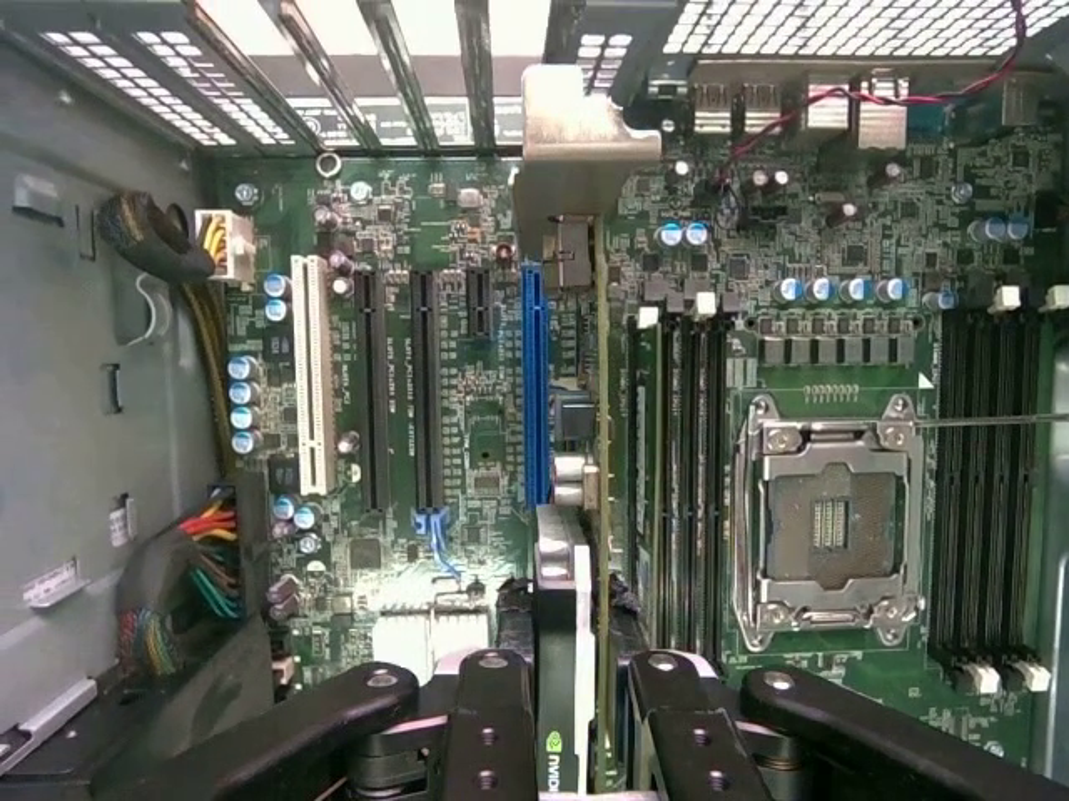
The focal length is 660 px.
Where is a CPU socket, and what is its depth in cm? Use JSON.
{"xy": [825, 491], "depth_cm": 25.7}
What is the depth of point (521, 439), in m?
0.253
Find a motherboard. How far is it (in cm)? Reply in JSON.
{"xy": [819, 304], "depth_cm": 25.3}
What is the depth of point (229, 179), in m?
0.240
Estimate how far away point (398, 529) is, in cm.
25.4
